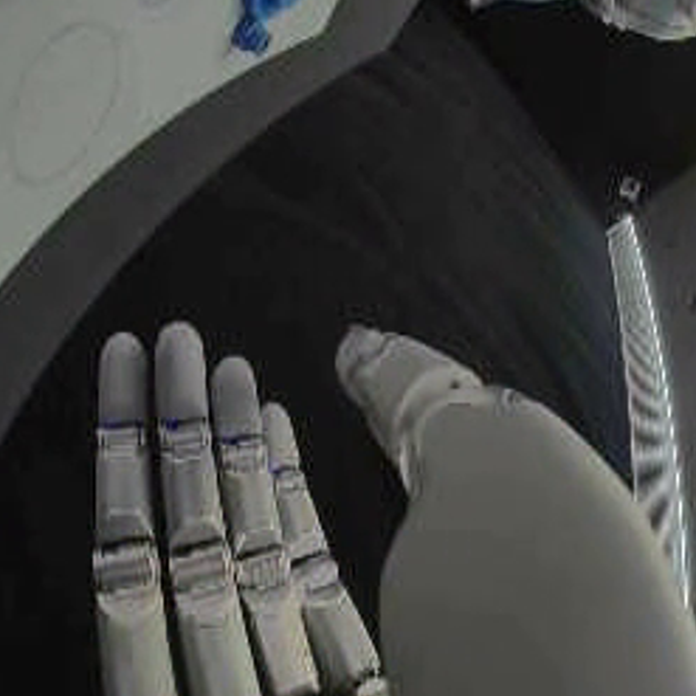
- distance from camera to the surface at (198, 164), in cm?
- 32.7 cm.
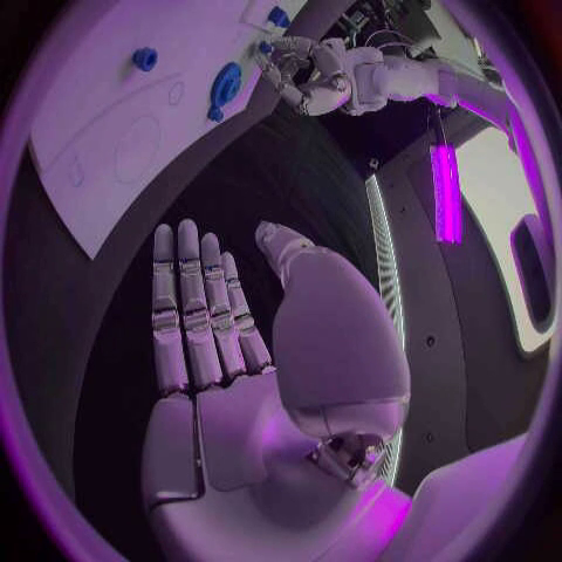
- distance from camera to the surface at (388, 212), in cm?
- 197.2 cm.
